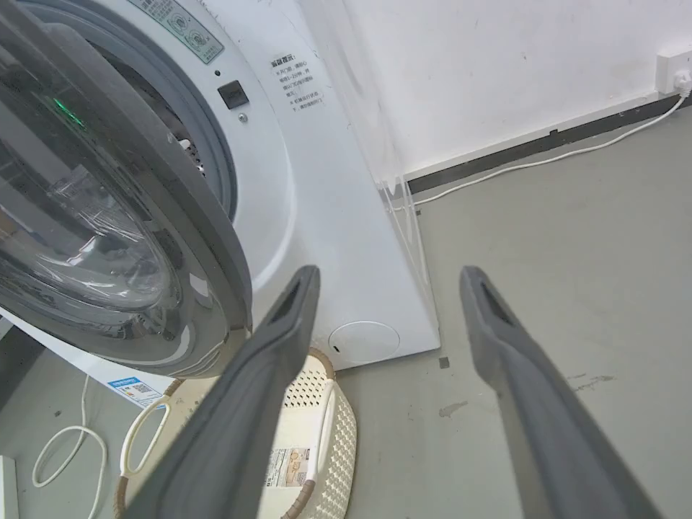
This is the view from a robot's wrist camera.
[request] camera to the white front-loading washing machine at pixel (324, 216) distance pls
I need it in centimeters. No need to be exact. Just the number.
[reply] 41
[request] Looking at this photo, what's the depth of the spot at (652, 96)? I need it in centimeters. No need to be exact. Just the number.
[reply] 77
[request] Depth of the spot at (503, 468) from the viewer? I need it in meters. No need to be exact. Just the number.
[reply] 0.44
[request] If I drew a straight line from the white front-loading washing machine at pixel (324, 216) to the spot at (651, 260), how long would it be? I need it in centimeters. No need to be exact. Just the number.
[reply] 57
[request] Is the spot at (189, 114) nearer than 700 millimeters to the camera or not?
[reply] yes
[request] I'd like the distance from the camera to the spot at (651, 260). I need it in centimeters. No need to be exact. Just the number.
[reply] 55
